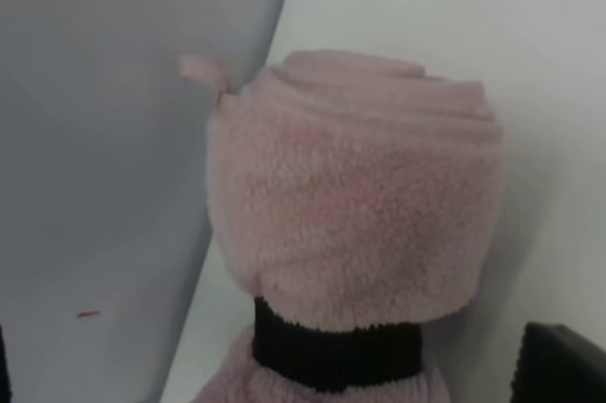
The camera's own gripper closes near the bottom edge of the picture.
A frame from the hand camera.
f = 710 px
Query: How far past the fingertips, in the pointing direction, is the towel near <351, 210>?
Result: 90 millimeters
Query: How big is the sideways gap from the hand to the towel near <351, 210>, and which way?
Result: 27 millimeters right
